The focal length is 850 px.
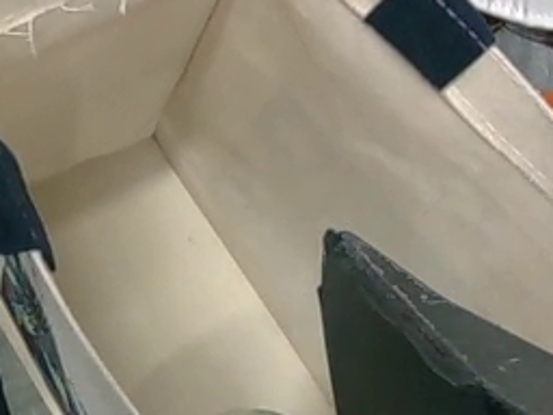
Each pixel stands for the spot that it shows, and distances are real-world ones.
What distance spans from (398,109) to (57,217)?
0.23 metres

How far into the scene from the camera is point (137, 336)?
47.6 centimetres

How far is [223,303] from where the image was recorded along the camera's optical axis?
0.50 m

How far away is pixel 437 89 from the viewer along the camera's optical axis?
0.32 m

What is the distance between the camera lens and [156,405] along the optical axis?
46.6cm

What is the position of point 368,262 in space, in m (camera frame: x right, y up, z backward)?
(0.013, -0.008, -0.127)

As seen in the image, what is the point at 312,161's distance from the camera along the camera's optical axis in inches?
15.90

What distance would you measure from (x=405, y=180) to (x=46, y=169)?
186 millimetres

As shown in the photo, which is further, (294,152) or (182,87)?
(182,87)

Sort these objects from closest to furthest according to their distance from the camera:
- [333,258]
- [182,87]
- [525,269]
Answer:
[333,258] → [525,269] → [182,87]

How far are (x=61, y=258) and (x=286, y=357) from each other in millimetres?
141

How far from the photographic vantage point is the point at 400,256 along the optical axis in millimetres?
397

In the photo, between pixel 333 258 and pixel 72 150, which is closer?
pixel 333 258

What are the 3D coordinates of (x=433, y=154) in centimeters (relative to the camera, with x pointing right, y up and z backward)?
(6.0, 2.1, -34.0)

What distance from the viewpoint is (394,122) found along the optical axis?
0.34 metres

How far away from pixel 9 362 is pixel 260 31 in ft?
0.74

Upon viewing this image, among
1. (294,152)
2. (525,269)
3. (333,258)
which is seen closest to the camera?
(333,258)

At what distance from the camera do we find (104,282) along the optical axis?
1.574 ft

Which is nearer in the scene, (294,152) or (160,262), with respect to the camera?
(294,152)

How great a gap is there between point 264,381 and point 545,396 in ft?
1.37

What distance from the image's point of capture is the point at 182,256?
0.50 meters

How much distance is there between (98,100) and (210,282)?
15.1 cm

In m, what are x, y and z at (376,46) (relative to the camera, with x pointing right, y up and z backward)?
(0.037, 0.061, -0.322)
